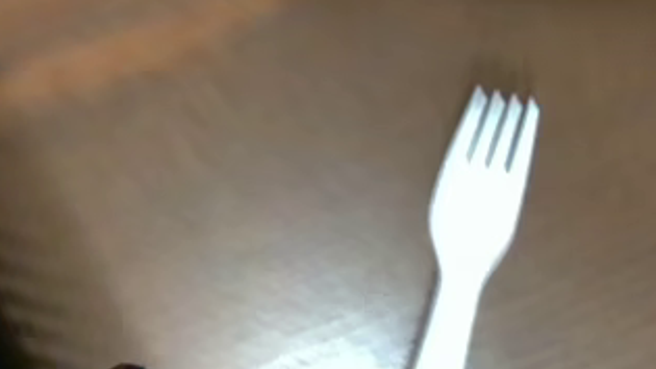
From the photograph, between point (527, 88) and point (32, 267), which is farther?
point (32, 267)

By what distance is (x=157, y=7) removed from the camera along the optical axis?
209mm

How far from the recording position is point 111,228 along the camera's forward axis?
223mm

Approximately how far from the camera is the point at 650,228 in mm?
207

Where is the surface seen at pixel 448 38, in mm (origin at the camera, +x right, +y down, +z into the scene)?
(37, -44, 202)

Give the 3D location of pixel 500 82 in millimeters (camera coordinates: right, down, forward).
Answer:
(53, -31, 203)

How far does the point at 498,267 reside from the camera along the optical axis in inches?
8.41

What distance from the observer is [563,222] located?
0.21m

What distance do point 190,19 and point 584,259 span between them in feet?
0.47

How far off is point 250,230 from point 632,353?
5.15 inches

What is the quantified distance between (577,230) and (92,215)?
0.15 metres

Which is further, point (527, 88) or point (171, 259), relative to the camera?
point (171, 259)

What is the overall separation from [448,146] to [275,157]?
54mm

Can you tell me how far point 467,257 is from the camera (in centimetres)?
21.3

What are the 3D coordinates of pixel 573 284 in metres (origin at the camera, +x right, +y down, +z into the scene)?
(0.080, 0.032, 0.212)

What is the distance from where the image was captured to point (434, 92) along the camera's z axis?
0.21 metres

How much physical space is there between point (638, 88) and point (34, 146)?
189 millimetres

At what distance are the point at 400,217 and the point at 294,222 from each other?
0.111 ft

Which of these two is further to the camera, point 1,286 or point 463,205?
point 1,286

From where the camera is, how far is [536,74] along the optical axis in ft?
0.66

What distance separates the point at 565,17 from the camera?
198 mm
